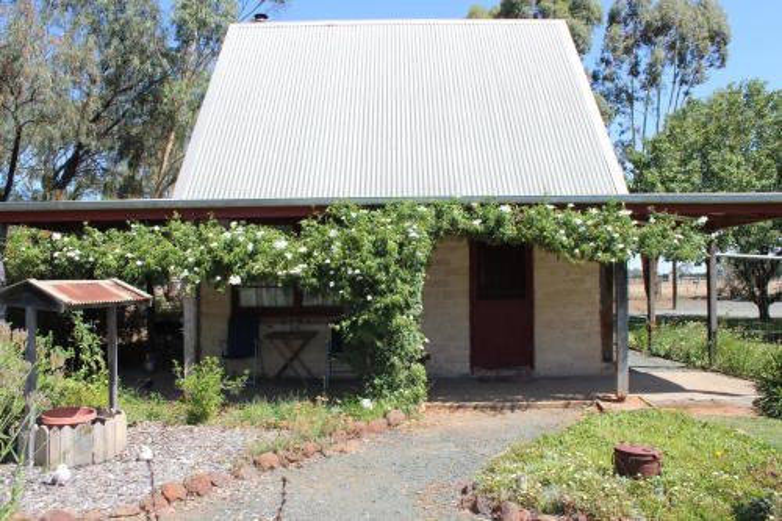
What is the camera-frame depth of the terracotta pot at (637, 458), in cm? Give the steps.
Edge pixels: (613, 461), (662, 461)
Actual size across the line of sight: about 38.0 cm
Size in pixels = 662 - 613 = 49 px
Focal length: about 740 px
Depth = focal length * actual size / size in pixels = 740 * 38.0 / 49 = 573.9 cm
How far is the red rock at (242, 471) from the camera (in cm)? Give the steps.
Edge pixels: (232, 472), (255, 472)
Actual size across the line of sight: about 19.9 cm
Size in pixels = 255 - 232 = 23 px
Depth = focal length * actual size / size in pixels = 740 * 19.9 / 23 = 640.3 cm
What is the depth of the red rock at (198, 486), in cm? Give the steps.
Edge pixels: (184, 485), (212, 485)
Actual size across the line of sight: about 22.5 cm
Size in pixels = 212 - 184 = 28 px
Depth = focal length * actual size / size in pixels = 740 * 22.5 / 28 = 594.6 cm
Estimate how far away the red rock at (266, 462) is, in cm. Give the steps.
Edge pixels: (253, 461), (280, 461)
Actual size across the line of sight: about 23.9 cm
Size in pixels = 280 - 253 = 27 px
Depth = focal length * actual size / size in pixels = 740 * 23.9 / 27 = 655.0 cm
